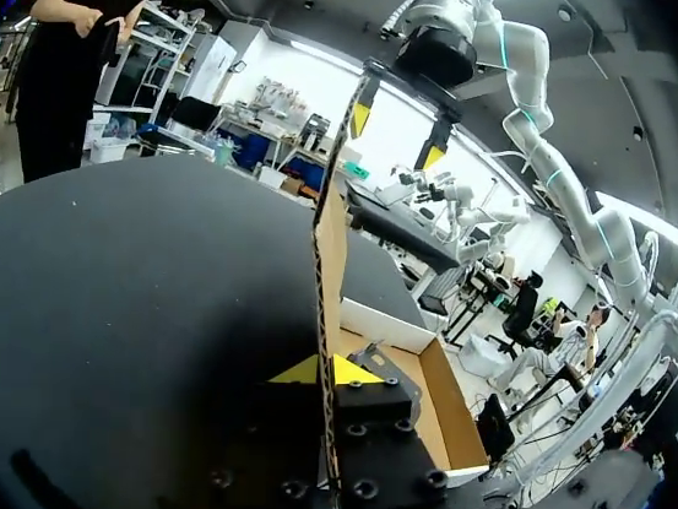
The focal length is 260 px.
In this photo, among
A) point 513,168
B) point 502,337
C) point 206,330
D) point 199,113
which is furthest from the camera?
point 513,168

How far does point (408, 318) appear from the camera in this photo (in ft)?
1.377

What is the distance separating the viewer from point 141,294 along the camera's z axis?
0.587ft

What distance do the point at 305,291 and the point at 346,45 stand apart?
4.908m

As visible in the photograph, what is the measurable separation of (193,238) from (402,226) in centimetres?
126.1

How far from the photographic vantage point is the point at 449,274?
77.31 inches

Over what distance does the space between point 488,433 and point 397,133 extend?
466.8 centimetres

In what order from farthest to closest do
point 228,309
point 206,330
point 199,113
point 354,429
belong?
point 199,113 → point 228,309 → point 206,330 → point 354,429

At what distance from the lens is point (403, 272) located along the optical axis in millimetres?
2270

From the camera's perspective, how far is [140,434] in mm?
89

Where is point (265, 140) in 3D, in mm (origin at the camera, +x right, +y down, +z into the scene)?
(-1230, -1957, 3992)

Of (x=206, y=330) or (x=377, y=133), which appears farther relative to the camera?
(x=377, y=133)

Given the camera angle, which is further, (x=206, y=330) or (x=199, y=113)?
(x=199, y=113)

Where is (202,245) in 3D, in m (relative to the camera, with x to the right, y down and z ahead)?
(-0.171, -0.012, 0.295)

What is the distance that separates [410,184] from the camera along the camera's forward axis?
210.2 cm

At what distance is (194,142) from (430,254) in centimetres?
144.0

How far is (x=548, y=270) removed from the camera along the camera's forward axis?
434.2 centimetres

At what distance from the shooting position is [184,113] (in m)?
1.183

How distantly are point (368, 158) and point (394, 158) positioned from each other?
48.0 centimetres

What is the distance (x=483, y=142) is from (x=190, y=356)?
529.8 cm

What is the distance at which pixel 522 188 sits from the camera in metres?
4.388

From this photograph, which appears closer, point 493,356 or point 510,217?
point 510,217

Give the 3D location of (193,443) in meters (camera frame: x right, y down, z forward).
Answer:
(-0.087, 0.114, 0.107)
